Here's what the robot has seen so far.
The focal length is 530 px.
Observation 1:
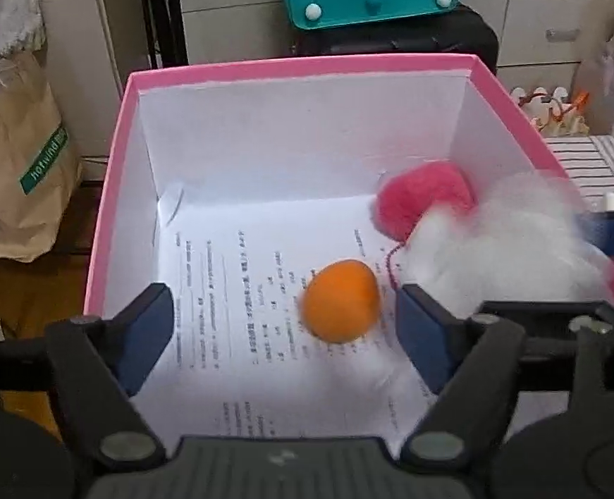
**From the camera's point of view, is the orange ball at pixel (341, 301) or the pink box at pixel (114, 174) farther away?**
the orange ball

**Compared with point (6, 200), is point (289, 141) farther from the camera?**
no

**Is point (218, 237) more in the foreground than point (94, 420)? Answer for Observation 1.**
no

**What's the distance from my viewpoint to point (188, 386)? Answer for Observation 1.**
266 millimeters

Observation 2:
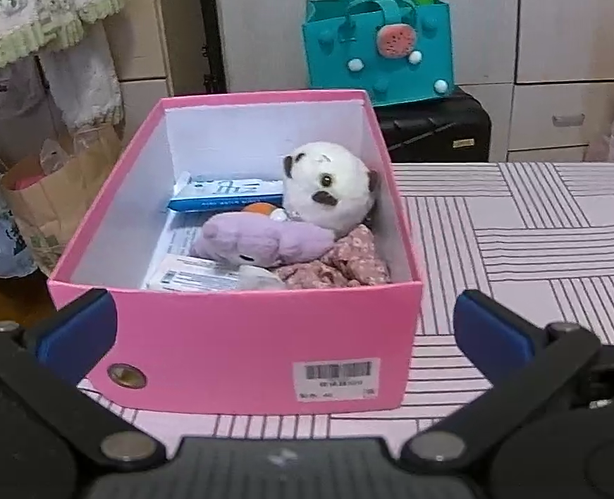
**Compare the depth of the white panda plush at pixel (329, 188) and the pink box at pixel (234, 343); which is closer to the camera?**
the pink box

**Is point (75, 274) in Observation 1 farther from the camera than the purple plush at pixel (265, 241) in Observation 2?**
yes

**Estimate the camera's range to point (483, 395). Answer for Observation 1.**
80 millimeters

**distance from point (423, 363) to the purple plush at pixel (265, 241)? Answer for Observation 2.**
145 millimeters

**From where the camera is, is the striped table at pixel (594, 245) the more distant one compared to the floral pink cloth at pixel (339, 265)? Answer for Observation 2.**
yes

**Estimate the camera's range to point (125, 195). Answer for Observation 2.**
394 millimeters

